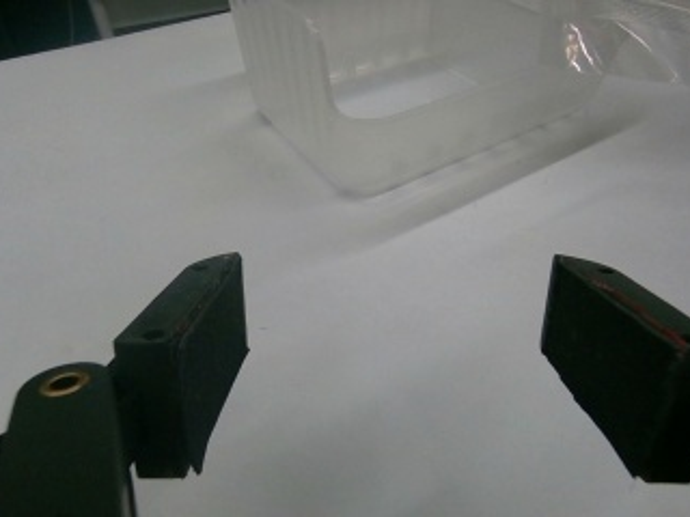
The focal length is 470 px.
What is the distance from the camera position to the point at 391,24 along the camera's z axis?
0.346 m

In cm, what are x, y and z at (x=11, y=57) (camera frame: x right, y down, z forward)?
(-92.4, -56.0, 129.7)

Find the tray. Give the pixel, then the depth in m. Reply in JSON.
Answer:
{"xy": [302, 87], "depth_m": 0.231}

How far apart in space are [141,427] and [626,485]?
0.165m

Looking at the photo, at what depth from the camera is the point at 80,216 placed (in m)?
0.250

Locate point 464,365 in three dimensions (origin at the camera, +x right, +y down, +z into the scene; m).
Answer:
(0.049, 0.044, 0.191)

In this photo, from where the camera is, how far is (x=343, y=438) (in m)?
0.169

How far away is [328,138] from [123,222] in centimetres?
11.7

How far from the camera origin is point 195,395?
72 mm

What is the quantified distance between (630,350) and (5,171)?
32.5cm

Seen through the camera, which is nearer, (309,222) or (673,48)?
(309,222)

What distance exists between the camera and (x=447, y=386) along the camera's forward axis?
0.184m

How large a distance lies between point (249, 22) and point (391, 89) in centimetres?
12.3

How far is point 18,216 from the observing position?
250 mm

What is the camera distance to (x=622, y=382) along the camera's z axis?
0.077m

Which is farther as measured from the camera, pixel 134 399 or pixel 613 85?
pixel 613 85

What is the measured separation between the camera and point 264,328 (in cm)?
20.2

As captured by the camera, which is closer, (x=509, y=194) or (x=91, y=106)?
(x=509, y=194)
